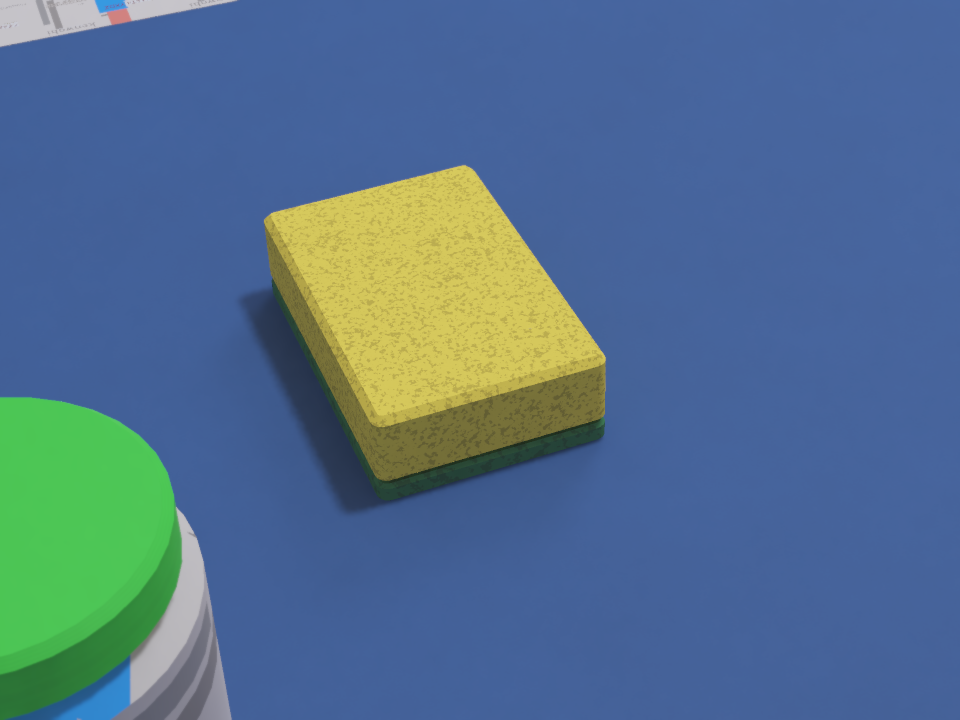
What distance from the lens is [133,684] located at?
1.092ft

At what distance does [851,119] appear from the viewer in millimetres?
619

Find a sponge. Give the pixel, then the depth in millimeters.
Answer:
(434, 331), 497 millimeters

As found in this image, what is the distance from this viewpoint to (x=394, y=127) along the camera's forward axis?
2.046 feet

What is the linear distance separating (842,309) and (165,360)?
0.631 ft

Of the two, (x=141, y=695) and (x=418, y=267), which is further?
(x=418, y=267)

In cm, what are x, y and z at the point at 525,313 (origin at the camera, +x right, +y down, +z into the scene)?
(1.2, -1.2, 50.2)

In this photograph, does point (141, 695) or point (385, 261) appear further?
point (385, 261)

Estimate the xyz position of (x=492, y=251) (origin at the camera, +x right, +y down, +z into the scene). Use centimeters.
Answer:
(0.3, -3.0, 52.3)

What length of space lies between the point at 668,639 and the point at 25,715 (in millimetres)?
176

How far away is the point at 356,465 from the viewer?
1.642ft

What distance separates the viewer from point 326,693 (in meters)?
0.44

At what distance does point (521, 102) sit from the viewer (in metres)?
0.63

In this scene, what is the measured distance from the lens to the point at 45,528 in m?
0.34

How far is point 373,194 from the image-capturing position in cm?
54.6

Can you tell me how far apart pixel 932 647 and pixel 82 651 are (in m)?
0.21

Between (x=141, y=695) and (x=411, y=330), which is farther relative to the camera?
(x=411, y=330)

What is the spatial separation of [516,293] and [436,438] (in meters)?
0.05
